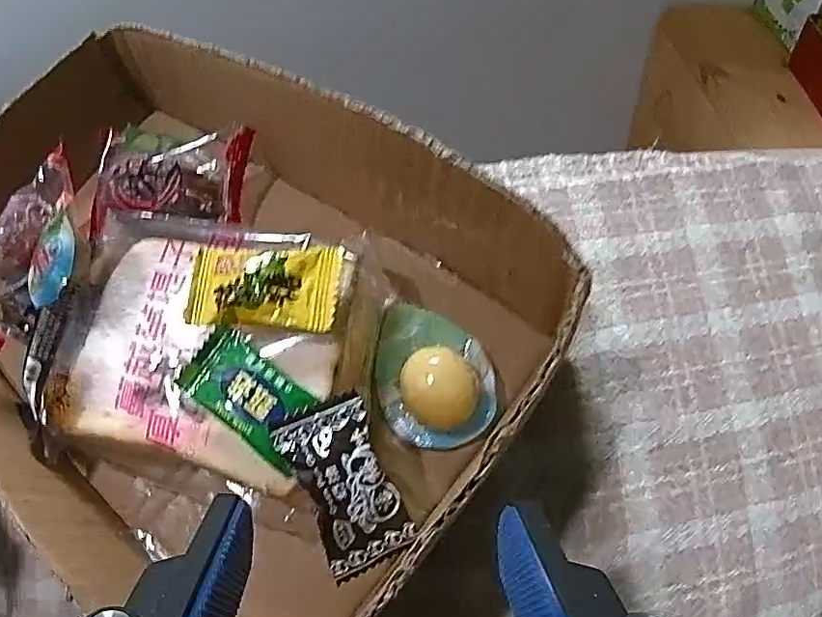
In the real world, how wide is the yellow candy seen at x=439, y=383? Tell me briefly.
2.9 centimeters, roughly.
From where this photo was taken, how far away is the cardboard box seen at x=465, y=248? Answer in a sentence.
The depth is 20.6 centimeters.
